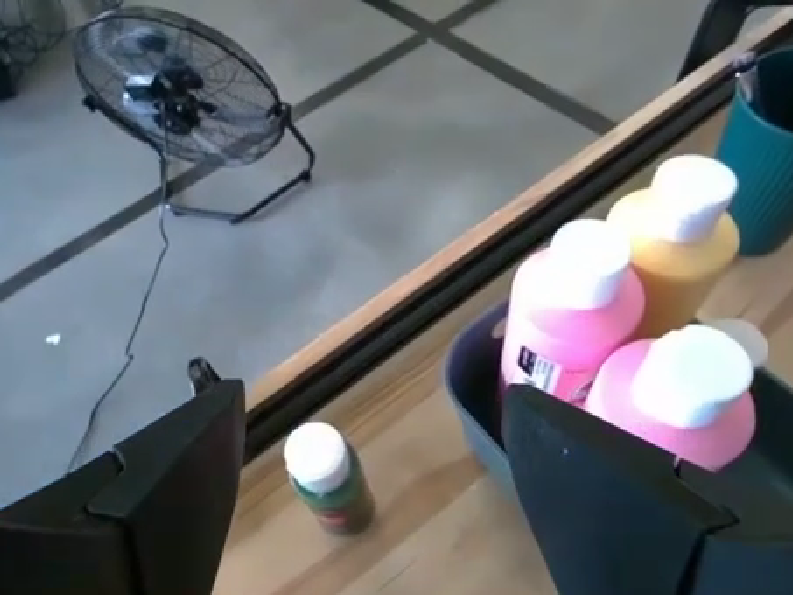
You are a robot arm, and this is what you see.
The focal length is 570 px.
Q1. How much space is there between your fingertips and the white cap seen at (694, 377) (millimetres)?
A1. Approximately 118 millimetres.

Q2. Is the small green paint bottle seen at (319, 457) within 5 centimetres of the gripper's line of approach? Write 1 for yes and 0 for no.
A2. 0

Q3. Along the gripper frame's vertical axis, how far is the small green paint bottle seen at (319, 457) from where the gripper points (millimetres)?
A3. 84 millimetres down.

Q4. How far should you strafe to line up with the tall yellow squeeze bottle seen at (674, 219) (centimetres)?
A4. 12.1 centimetres right.

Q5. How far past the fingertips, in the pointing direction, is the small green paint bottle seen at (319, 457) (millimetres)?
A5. Approximately 113 millimetres.

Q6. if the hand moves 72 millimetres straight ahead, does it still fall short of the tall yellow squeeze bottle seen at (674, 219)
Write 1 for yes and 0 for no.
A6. 1

